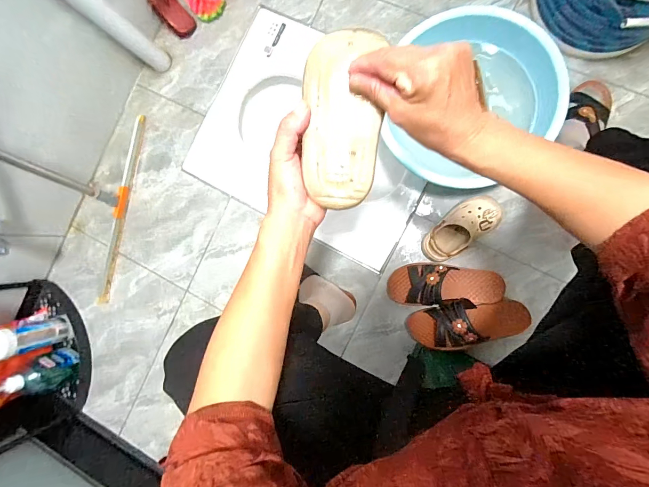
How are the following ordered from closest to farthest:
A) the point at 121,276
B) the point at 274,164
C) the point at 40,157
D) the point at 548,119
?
the point at 274,164 < the point at 548,119 < the point at 40,157 < the point at 121,276

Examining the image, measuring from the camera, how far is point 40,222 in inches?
32.51

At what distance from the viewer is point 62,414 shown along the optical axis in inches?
32.72

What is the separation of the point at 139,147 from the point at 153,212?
16.6 centimetres

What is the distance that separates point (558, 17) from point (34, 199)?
1.173 meters

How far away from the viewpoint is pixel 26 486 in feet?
2.209

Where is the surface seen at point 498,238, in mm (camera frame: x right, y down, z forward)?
(368, -11, 685)

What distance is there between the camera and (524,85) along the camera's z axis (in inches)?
24.32

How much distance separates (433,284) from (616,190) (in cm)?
42.9

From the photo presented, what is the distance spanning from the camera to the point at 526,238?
26.52 inches

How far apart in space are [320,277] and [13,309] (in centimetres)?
75.8

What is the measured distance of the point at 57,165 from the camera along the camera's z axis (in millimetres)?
756

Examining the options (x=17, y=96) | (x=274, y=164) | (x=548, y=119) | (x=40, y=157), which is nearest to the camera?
(x=274, y=164)

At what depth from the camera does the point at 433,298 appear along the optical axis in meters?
0.659

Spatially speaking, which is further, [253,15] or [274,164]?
[253,15]

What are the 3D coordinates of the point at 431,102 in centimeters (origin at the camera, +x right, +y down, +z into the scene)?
(8.3, -10.9, 25.0)

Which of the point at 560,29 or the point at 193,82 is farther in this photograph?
the point at 193,82

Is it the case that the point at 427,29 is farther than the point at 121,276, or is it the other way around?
the point at 121,276

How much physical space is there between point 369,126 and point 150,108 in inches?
29.27

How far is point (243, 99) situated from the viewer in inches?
31.56

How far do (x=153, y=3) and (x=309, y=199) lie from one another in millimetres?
752

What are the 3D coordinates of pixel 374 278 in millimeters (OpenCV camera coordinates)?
(113, 77, 735)

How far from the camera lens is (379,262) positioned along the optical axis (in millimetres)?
737
